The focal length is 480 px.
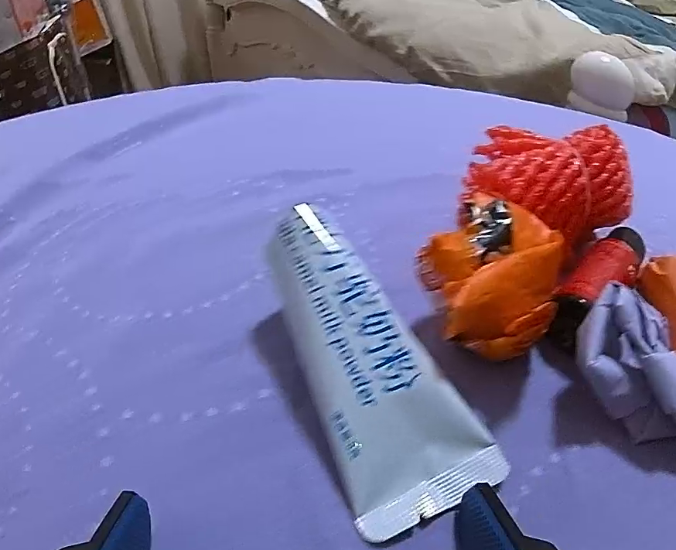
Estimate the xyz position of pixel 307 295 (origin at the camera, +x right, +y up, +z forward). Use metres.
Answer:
(-0.008, -0.006, 0.132)

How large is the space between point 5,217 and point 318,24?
625mm

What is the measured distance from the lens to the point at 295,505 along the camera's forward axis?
0.111 meters

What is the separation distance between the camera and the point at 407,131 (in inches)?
10.85

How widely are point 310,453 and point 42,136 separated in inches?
13.23

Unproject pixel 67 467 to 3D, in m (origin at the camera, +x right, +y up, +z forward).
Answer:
(-0.081, -0.054, 0.116)

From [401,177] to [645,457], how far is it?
0.548 feet

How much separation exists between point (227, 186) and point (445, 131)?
0.448 feet

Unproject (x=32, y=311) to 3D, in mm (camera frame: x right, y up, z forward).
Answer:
(-125, -9, 166)

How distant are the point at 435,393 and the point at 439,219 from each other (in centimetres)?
10.9

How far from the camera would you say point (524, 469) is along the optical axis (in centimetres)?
11.8

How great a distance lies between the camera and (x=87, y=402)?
0.134 metres

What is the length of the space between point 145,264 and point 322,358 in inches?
3.95

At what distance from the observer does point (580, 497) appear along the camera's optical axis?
111mm

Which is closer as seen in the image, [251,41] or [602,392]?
[602,392]

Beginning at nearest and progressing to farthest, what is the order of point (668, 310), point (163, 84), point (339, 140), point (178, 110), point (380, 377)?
point (380, 377)
point (668, 310)
point (339, 140)
point (178, 110)
point (163, 84)

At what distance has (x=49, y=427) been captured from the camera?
0.126 m

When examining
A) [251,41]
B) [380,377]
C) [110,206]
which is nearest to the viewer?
[380,377]

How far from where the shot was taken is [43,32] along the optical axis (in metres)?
0.831

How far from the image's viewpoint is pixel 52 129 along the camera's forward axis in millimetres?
322

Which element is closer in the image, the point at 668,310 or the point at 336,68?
the point at 668,310

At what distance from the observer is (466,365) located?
14.7cm

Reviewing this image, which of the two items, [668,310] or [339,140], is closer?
[668,310]
